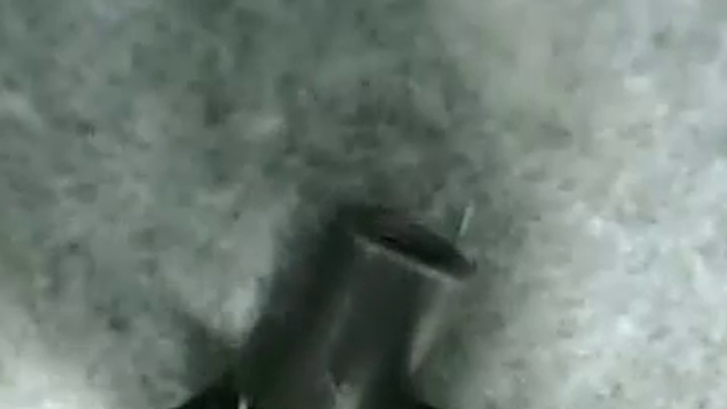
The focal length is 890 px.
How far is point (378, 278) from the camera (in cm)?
10.3
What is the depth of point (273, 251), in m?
0.109
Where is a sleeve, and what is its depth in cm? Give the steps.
Position in the image: (342, 360)
Edges: (261, 320), (409, 392)
Size in pixels = √((409 - 261)² + (392 - 320)²) = 165 px
Physical size ≈ 2.0 cm
Distance from the camera = focal length · physical size / size in pixels = 890 · 2.0 / 165 = 10.8 cm
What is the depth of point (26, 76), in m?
0.101
